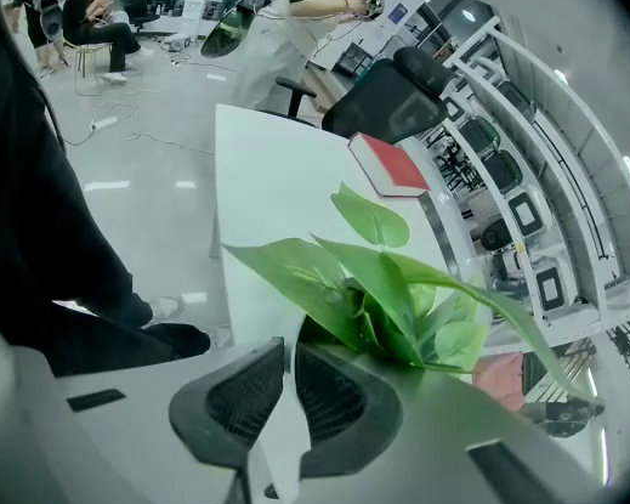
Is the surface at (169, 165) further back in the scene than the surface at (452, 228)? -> No.
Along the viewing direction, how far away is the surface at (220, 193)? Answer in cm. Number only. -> 21
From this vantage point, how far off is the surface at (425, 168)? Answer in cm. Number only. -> 142
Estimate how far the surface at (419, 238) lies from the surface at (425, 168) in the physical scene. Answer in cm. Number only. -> 137
